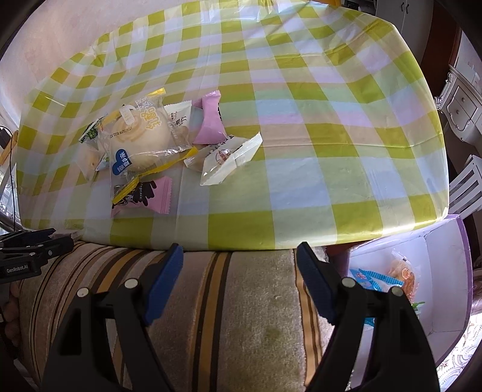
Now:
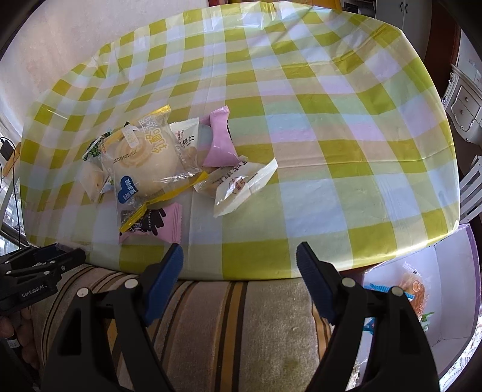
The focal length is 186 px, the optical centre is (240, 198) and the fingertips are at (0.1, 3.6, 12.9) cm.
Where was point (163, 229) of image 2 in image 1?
[153, 200]
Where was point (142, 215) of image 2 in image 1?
[134, 187]
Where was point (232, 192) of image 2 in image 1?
[219, 163]
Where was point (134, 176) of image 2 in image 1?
[128, 150]
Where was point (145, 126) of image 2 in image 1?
[141, 105]
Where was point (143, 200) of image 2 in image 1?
[136, 173]
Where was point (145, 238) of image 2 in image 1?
[136, 210]
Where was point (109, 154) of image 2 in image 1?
[106, 131]
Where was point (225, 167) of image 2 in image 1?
[214, 144]
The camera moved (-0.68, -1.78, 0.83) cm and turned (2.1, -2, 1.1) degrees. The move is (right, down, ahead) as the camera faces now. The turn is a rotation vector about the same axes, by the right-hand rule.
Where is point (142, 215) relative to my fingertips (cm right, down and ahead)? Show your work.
In image 1: (134, 187)
Lens distortion: too large to triangulate
Depth: about 15.2 cm
Right of the camera: about -8.9 cm
Down from the camera: about 1.5 cm
From the fingertips = (right, down, depth) - fingertips = (-8.9, 1.5, 15.2) - (0.1, 3.6, 12.9) = (-9.0, -2.1, 2.3) cm
Would closing now pinch that exact spot? no
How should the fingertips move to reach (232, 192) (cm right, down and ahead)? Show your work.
In image 1: (219, 163)
Lens distortion: small
With the camera's turn undone = (219, 163) rotated by (-2.1, 2, -1.1) degrees = (225, 170)
Parallax in y = 170 - 192 = -22 px
Pixels from centre = 170 - 198 = -28 px
Depth = (focal length * move down - pixels from centre * move ahead) / parallax = (186 * (-1.78) - (-28) * 0.83) / (-22) = (-331.08 - (-23.24)) / (-22) = -307.84 / (-22) = 14.0 cm
Right of the camera = (x - centre x) * depth / focal length = (232 - 240) * 14.0 / 186 = -0.6 cm
Down from the camera = (y - centre y) * depth / focal length = (192 - 198) * 14.0 / 186 = -0.5 cm
From the fingertips = (right, down, depth) - fingertips = (-0.6, -0.5, 14.0) - (0.1, 3.6, 12.9) = (-0.7, -4.1, 1.1) cm
Would closing now pinch that exact spot? no
